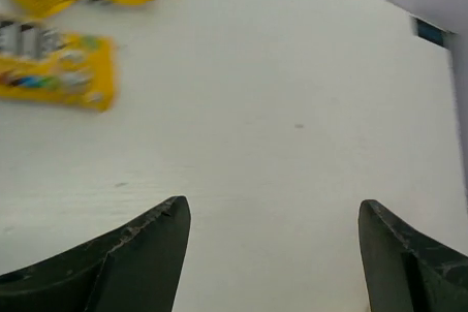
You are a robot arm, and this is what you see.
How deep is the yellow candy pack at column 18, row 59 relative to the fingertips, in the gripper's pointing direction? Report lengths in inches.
6.2 inches forward.
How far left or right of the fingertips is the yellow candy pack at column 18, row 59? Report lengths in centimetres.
Maybe 18.9 centimetres left.
